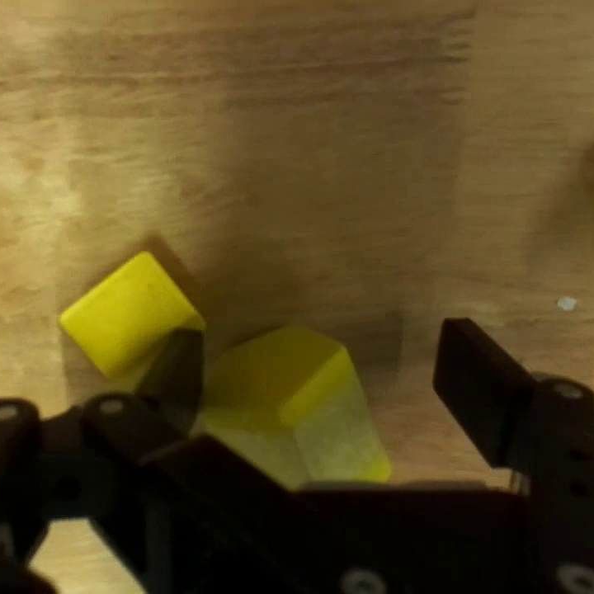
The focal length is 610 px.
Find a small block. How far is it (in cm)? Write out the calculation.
Pixel: (130, 318)
Endpoints: (87, 356), (178, 285)
Span in pixels = sqrt((178 - 87)^2 + (356 - 285)^2) = 115 px
Actual span: about 3.0 cm
Depth = focal length * actual span / span in pixels = 610 * 3.0 / 115 = 15.9 cm
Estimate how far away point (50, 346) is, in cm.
17.3
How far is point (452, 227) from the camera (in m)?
0.164
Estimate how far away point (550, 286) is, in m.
0.170
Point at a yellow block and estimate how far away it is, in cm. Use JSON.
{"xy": [289, 397], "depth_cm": 13.4}
